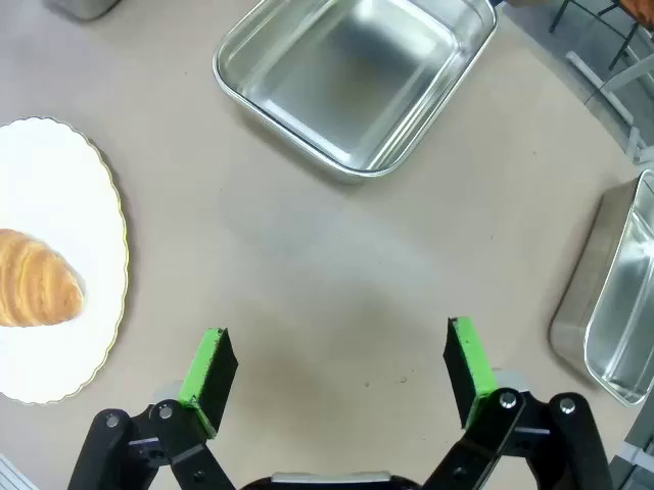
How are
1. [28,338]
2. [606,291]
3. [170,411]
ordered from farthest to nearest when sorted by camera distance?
[606,291] > [28,338] > [170,411]

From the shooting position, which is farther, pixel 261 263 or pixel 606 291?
pixel 606 291

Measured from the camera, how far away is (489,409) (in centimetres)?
8.3

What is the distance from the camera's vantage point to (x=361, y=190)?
0.804 ft

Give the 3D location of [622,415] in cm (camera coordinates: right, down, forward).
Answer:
(30.5, 16.9, 26.5)

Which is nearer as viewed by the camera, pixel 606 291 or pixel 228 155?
pixel 228 155

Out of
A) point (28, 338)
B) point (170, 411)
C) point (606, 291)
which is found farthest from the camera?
point (606, 291)

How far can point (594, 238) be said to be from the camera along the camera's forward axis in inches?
9.89

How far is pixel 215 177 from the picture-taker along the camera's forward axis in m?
0.236

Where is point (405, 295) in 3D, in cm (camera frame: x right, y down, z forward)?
(5.2, 2.9, 24.5)

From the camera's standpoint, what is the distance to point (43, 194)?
8.48 inches

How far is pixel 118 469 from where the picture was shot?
0.071m

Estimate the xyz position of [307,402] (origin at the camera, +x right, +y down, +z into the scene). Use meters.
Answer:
(-0.014, 0.102, 0.236)

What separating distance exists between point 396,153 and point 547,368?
210mm

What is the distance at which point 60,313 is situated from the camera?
195mm

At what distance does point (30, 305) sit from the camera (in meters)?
0.186

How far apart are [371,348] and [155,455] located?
0.174m

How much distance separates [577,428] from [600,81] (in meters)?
1.927

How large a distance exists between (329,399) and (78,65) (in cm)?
32.7

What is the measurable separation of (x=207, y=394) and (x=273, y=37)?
222 mm

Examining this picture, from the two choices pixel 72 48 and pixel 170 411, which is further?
pixel 72 48

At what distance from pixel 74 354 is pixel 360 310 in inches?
8.06

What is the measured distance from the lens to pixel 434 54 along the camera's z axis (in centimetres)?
25.3
